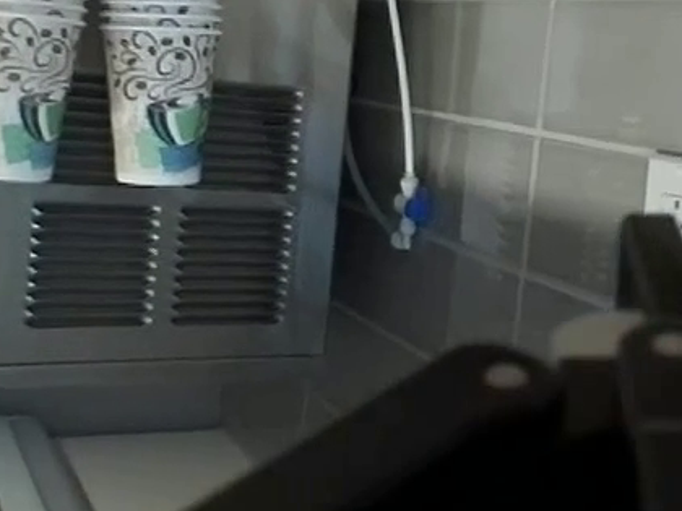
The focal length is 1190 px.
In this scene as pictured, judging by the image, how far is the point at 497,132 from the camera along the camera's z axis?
0.957 meters

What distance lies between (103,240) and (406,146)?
0.932 feet

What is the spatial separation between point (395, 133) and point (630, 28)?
0.378 meters

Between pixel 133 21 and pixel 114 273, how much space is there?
0.792ft

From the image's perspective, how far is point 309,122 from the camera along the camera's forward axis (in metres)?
1.088

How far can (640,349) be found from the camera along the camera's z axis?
0.126m

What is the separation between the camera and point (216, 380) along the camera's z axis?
3.611 ft

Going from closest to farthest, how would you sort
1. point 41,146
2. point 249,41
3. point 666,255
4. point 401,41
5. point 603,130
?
point 666,255 → point 603,130 → point 41,146 → point 249,41 → point 401,41

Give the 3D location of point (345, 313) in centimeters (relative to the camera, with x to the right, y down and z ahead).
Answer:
(0.6, 6.0, 126.8)

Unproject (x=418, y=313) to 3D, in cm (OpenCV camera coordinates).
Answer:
(7.3, 5.3, 110.9)

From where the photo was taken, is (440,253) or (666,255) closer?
(666,255)

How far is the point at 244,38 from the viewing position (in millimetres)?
1044

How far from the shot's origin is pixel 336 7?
1078 mm

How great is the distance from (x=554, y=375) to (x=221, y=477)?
1337mm

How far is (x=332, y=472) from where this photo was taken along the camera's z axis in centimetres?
10.7

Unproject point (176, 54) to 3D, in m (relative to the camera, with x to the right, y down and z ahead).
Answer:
(-0.122, -0.152, 0.900)

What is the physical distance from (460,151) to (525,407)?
3.002ft

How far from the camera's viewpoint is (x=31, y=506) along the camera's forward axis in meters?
1.243

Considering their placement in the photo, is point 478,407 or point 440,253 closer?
point 478,407

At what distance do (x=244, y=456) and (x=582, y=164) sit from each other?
794 mm

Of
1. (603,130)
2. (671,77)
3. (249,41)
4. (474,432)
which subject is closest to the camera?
(474,432)

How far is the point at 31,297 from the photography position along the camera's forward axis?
3.328 feet

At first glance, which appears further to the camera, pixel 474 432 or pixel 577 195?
pixel 577 195
